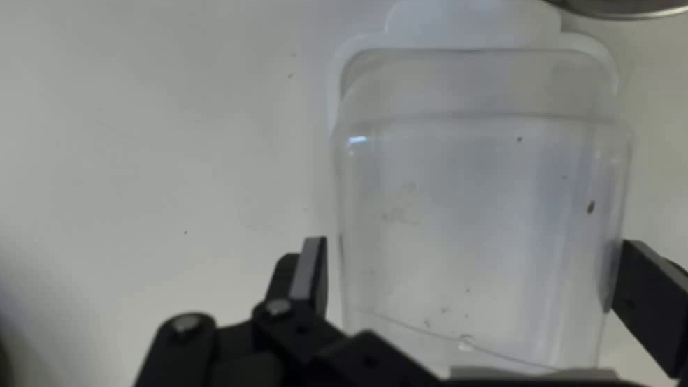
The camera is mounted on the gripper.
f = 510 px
Query: What's the range from the camera to the surface at [626, 320]? (Unit: cm)
Result: 14.6 cm
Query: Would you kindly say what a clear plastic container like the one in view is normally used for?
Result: It is normally used for storing or holding things.
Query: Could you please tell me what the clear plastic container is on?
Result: On a white surface
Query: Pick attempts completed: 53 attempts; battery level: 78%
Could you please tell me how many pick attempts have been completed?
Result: 53 attempts
Query: Camera distance of the box at pixel [473, 190]? (Unit: cm)
Result: 20.4 cm
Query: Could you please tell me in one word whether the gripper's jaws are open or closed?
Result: Open
Query: Along the viewing direction, how far away is the surface at [89, 200]? (Unit: cm)
Result: 25.5 cm
